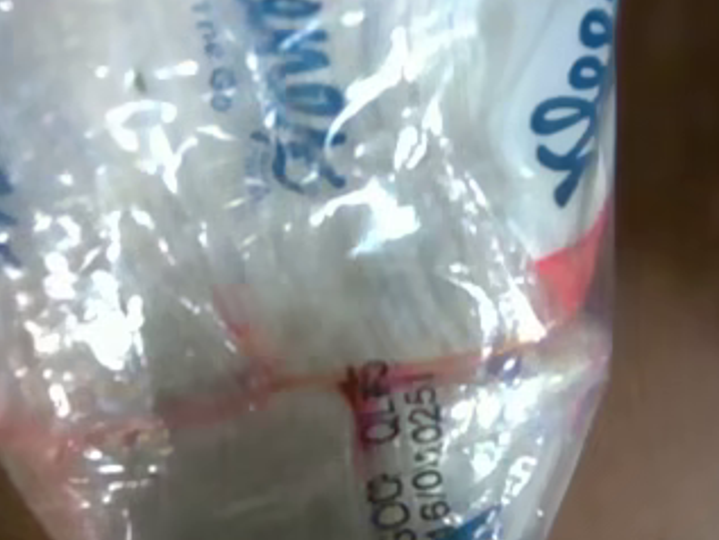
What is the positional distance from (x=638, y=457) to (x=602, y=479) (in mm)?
17

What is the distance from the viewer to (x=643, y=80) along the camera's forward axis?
28.3 centimetres

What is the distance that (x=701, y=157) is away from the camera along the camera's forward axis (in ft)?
0.924

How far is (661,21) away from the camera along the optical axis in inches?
11.08

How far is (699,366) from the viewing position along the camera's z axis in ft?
0.935

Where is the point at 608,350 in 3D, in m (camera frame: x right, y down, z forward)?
(0.098, 0.032, 0.288)

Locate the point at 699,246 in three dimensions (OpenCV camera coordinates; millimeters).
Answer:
(131, -9, 283)

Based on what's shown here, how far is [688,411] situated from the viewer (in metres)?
0.286

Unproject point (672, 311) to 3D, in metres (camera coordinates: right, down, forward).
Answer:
(0.122, 0.016, 0.285)

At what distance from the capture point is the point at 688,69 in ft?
0.922

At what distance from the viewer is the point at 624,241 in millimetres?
286

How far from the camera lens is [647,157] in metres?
0.284

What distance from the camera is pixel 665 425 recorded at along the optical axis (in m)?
0.287
